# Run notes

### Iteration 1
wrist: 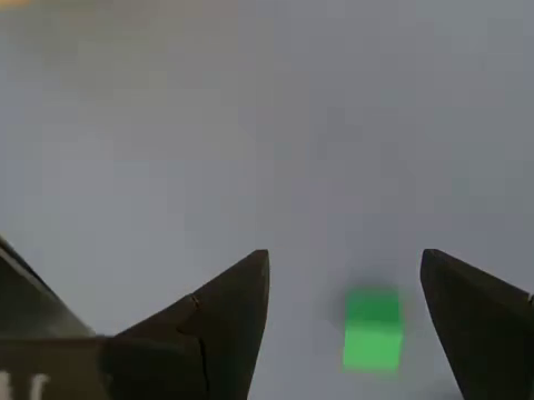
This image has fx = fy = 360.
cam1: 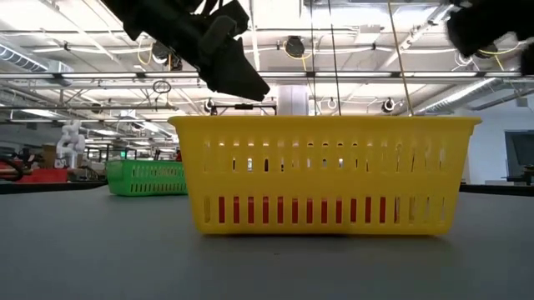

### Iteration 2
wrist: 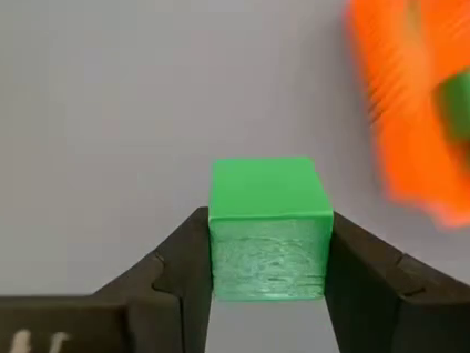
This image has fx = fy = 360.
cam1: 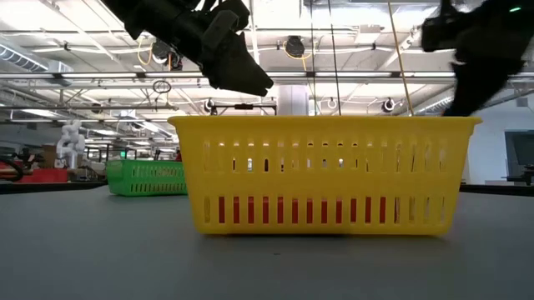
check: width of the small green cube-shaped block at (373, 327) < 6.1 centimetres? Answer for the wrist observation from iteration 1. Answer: Yes
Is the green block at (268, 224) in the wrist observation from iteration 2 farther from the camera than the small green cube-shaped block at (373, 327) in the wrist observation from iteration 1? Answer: No
